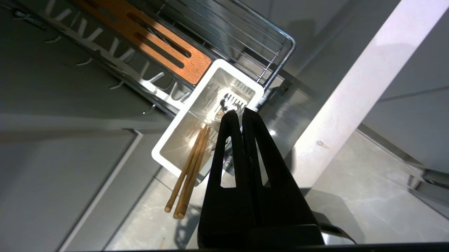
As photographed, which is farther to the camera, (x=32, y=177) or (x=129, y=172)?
(x=129, y=172)

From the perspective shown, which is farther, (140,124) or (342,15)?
(140,124)

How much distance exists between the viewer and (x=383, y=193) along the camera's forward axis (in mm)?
816

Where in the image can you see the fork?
(224,105)

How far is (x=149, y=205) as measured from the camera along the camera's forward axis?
948 millimetres

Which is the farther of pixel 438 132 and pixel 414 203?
pixel 414 203

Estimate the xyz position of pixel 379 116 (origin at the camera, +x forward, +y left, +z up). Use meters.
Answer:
(0.566, -0.393, 0.033)

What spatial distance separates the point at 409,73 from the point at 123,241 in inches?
44.21

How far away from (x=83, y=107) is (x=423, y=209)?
1084 mm

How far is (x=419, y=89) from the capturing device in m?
0.376

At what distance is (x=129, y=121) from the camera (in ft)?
1.540

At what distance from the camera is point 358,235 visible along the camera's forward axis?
835 mm

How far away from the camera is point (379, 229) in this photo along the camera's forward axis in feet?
2.715

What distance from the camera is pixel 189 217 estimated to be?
3.077ft

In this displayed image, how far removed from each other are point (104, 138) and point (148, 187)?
24.00 inches

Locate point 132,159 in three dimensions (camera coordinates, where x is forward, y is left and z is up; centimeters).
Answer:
(54.6, 21.7, -7.2)

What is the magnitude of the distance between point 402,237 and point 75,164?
106.1 centimetres

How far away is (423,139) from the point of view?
1.750ft
